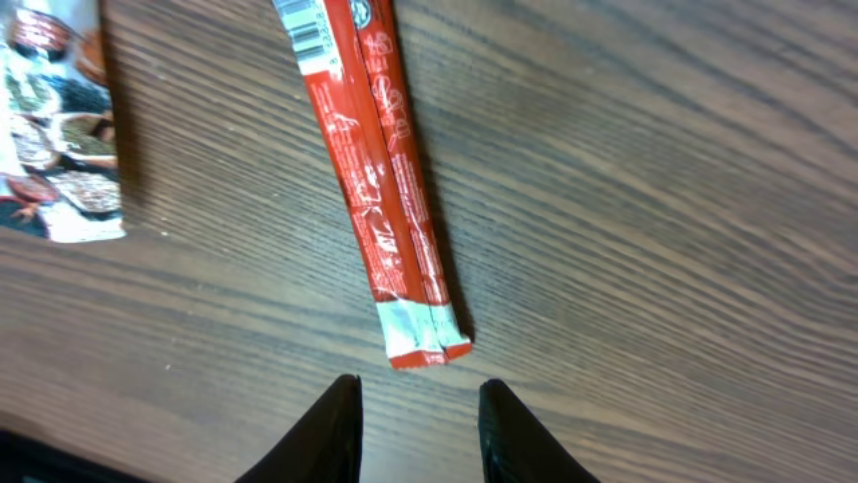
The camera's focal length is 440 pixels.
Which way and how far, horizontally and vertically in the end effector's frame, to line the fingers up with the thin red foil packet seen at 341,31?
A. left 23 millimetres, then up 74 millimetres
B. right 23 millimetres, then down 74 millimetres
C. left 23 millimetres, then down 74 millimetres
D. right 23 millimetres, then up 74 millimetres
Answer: A.
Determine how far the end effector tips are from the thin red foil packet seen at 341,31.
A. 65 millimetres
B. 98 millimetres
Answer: B.
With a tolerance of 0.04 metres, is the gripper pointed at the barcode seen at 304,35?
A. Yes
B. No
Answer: B.
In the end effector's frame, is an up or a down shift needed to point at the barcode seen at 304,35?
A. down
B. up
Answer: B.
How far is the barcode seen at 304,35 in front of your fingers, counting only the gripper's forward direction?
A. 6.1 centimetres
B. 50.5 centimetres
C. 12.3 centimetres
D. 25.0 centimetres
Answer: A.
